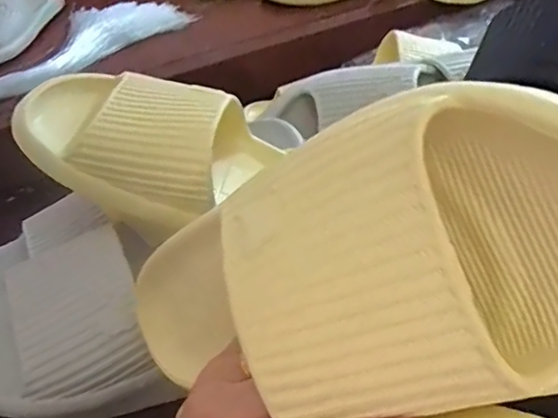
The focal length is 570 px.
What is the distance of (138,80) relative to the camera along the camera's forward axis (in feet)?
1.233

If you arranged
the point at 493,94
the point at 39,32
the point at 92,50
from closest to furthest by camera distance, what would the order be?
the point at 493,94 → the point at 92,50 → the point at 39,32

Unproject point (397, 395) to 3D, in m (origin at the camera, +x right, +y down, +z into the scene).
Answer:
(0.036, 0.056, 0.177)

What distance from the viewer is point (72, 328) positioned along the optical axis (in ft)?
1.128

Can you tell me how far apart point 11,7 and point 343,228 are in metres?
0.696

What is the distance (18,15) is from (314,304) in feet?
2.270

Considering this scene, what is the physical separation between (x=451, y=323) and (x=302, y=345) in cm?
4.4

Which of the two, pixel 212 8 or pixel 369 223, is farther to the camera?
pixel 212 8

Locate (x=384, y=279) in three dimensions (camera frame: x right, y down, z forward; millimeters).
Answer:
(31, 21, 175)

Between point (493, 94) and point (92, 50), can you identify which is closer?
point (493, 94)

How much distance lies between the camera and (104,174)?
0.343 m

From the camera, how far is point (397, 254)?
17.4 centimetres

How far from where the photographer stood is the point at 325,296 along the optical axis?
0.180m

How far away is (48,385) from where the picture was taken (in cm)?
33.8

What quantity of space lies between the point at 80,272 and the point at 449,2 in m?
0.628

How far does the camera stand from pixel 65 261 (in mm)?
374

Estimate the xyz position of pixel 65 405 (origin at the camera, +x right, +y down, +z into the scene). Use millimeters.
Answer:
(-132, 122, 344)

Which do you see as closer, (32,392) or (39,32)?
(32,392)

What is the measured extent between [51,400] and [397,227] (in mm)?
267

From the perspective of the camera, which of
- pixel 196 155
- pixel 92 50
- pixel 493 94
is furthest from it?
pixel 92 50

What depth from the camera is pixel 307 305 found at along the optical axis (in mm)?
181

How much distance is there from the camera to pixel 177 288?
29.9 cm

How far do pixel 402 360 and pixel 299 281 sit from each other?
3.8 cm
